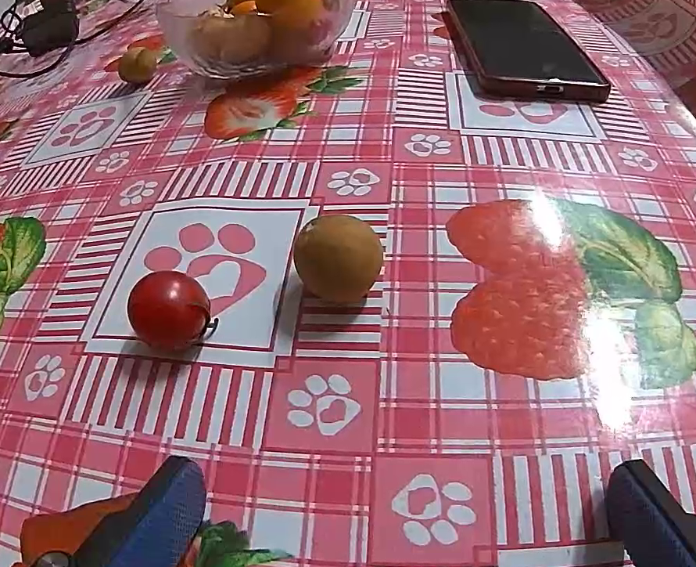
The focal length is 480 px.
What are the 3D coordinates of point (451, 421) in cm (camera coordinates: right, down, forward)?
(2.6, 3.5, 11.8)

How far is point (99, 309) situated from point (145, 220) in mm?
45

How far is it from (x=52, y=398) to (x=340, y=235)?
0.106 meters

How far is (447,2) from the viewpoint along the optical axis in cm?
31.6

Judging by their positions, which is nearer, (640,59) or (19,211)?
(19,211)

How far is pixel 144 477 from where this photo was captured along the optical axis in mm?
113

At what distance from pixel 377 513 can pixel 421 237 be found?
3.60 inches

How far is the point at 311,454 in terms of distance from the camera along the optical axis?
11.6 centimetres

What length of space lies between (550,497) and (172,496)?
0.289 feet

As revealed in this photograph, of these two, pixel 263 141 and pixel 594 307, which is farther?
pixel 263 141

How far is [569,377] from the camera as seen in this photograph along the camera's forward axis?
0.122 metres

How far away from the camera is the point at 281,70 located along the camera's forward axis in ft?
0.865

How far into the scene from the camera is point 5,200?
0.713 ft

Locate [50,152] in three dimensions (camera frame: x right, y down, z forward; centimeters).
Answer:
(-18.0, -8.1, 24.3)

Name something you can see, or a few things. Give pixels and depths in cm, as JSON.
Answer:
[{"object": "red tomato", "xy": [167, 310], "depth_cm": 12.6}, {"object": "dark phone", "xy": [523, 47], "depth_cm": 25.0}, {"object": "brown-green fruit", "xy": [336, 257], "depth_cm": 13.2}]

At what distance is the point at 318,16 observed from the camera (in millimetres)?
233

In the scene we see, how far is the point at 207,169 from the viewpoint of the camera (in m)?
0.201

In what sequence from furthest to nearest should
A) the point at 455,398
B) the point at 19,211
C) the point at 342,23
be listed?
the point at 342,23
the point at 19,211
the point at 455,398
